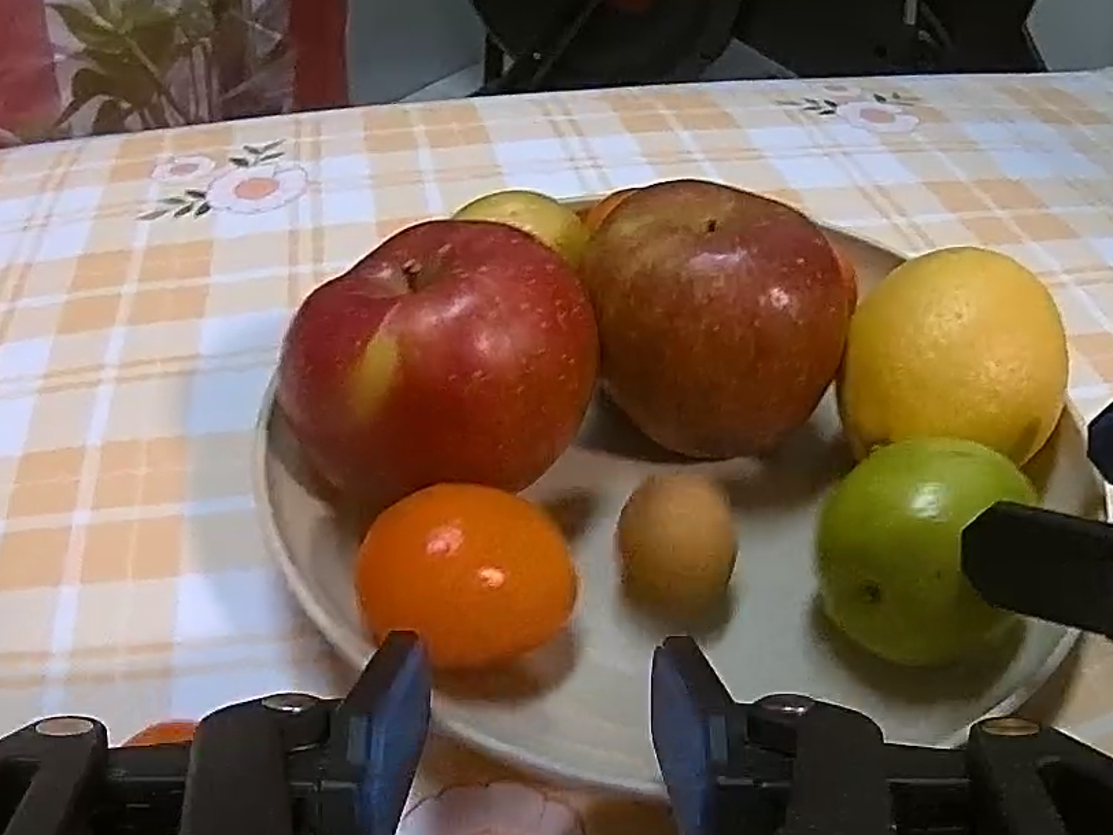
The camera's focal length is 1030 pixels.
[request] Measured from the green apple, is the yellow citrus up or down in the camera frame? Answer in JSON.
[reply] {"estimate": "up"}
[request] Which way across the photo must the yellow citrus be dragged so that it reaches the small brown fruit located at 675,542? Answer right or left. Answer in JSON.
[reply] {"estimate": "left"}
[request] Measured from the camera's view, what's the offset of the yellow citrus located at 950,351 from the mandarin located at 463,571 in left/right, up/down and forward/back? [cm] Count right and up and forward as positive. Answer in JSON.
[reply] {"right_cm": 10.5, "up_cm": 4.3, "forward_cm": 2.5}
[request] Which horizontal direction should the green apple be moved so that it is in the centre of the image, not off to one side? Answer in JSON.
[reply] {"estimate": "left"}
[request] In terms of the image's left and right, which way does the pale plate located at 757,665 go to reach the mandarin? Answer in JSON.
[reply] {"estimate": "left"}
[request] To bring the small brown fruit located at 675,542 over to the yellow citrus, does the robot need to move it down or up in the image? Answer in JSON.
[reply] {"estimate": "up"}
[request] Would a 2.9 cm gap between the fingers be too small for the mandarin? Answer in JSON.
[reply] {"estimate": true}
